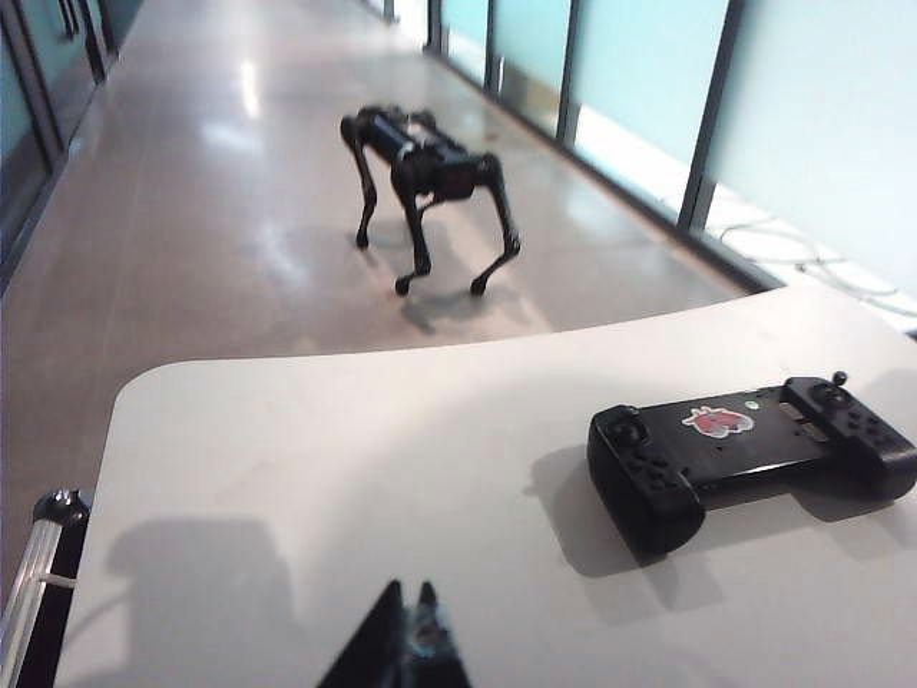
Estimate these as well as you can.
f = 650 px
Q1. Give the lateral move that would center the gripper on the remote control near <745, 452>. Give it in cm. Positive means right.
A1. 19.8

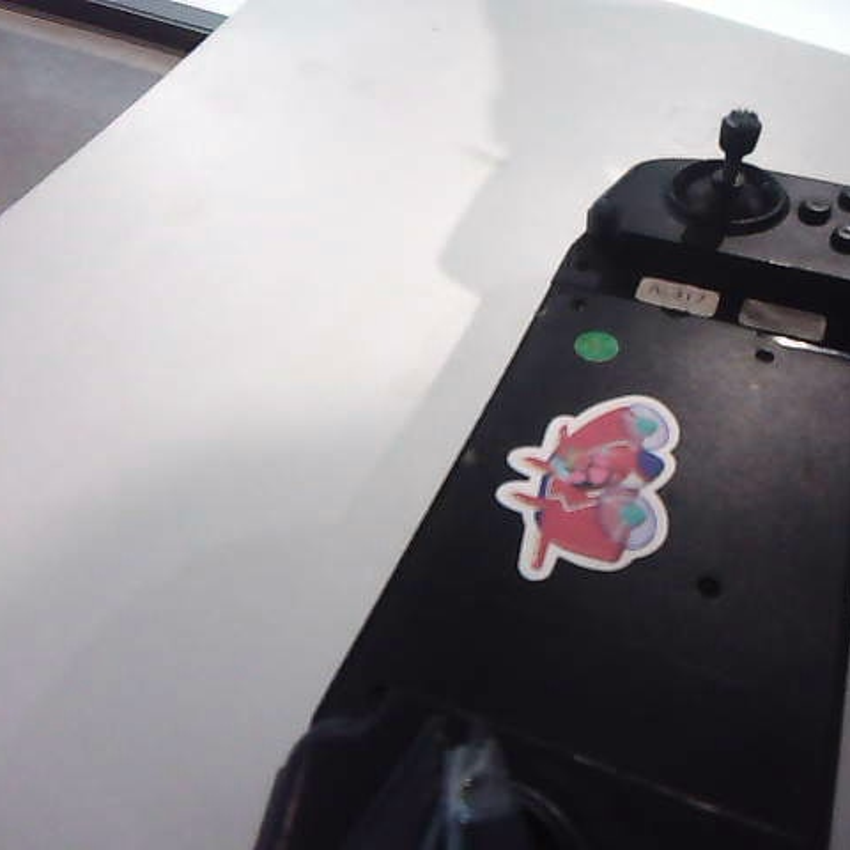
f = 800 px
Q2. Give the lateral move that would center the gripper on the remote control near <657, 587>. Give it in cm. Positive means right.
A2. 3.2

